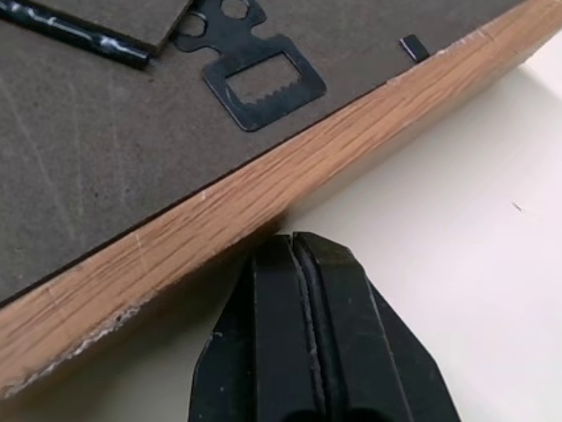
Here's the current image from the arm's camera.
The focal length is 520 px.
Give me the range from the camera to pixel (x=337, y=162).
around 9.2 cm

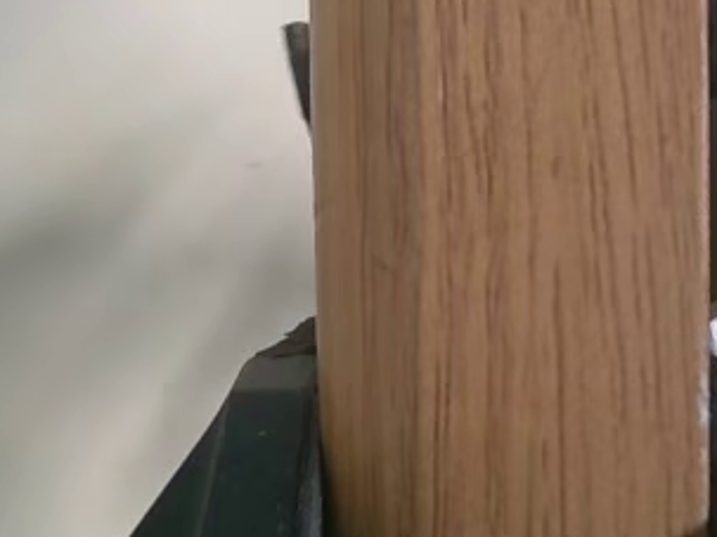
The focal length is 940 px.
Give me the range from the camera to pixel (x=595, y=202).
around 7.0 cm

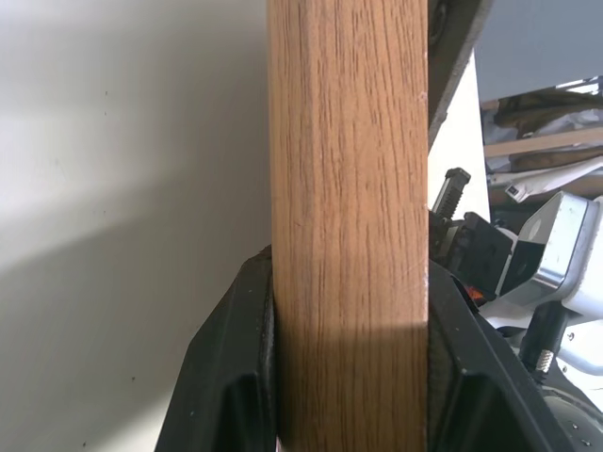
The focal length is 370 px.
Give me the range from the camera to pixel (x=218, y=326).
around 6.4 cm

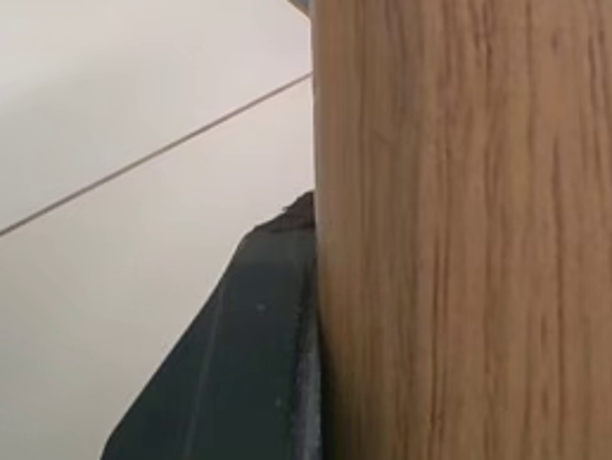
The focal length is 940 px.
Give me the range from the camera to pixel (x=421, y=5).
around 6.7 cm

